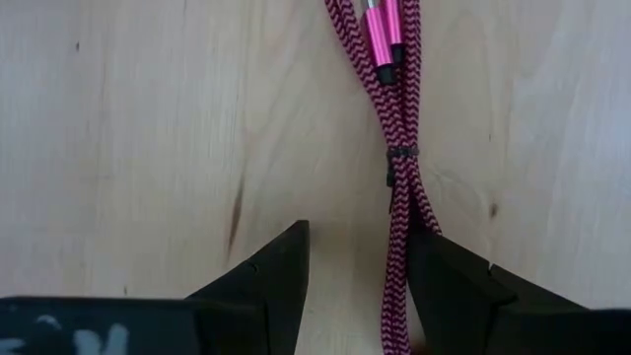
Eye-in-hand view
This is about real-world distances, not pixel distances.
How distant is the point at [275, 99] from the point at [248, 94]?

Around 1 centimeter.

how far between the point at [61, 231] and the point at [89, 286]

About 2 centimeters apart.

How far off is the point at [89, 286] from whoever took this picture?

Around 11 centimeters.

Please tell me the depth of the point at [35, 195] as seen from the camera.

I'd say 11 centimeters.

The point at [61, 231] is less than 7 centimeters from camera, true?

No.

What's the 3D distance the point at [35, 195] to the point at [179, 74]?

My estimate is 7 centimeters.

